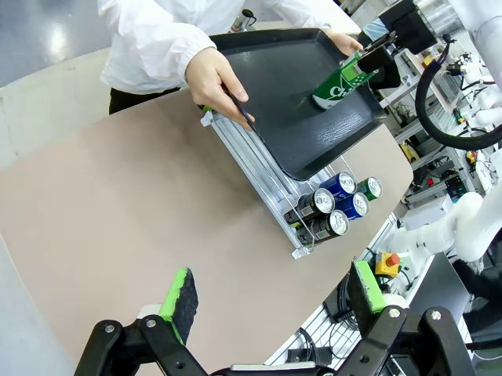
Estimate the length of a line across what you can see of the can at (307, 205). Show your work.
Physical size: about 4.9 cm
Endpoints: (304, 195), (312, 218)
Apparent size = sqrt((312 - 304)^2 + (218 - 195)^2) = 24 px
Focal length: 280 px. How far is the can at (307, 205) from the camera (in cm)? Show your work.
Depth = focal length * physical size / apparent size = 280 * 4.9 / 24 = 57.2 cm
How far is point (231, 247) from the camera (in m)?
0.558
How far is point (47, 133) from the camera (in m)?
1.203
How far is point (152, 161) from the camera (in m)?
0.541
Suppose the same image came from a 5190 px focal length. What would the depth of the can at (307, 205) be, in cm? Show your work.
Depth = focal length * physical size / apparent size = 5190 * 4.9 / 24 = 1059.6 cm
